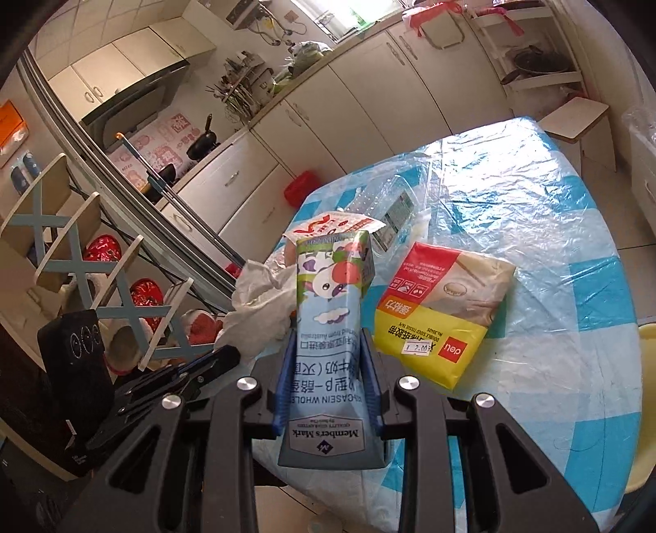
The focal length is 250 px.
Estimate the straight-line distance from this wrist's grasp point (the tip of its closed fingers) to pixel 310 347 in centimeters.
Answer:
2.8

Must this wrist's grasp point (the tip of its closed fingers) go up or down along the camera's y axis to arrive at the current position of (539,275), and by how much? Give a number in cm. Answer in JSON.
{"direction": "up", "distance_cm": 3.6}

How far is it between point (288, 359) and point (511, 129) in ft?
1.355

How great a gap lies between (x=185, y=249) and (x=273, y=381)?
2.512ft

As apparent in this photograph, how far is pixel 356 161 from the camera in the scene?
4.753 feet

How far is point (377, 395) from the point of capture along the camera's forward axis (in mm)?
75

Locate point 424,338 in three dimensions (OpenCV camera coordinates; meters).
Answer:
(0.066, 0.043, 0.161)

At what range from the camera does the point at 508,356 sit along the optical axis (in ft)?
0.414

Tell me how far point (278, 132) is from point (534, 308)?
169.0cm

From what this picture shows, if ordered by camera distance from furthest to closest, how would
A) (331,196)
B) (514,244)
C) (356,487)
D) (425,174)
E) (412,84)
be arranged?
(412,84)
(331,196)
(425,174)
(514,244)
(356,487)

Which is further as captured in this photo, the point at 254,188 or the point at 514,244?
the point at 254,188

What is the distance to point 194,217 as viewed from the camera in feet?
2.784

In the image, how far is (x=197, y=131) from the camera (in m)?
1.694

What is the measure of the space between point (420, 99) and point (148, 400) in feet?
4.563

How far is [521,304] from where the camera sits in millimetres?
140

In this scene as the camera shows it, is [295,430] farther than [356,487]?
No

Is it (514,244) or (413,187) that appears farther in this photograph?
(413,187)

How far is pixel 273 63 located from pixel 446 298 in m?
2.167

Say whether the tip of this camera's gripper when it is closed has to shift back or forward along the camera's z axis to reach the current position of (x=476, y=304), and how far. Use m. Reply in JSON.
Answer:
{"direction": "forward", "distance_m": 0.021}

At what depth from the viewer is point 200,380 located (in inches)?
6.22

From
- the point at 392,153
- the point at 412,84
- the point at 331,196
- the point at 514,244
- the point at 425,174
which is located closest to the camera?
the point at 514,244

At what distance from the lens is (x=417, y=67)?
821 millimetres

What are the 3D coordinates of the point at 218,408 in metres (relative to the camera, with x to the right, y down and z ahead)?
(-0.034, 0.041, 0.064)

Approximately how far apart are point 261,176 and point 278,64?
1005 millimetres

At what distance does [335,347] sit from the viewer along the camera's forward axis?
0.101 metres

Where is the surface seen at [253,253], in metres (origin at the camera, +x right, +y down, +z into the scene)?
(-0.448, -0.128, 1.460)

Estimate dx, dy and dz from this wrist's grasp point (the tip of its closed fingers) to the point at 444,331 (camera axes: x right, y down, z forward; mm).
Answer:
(77, 1, 25)
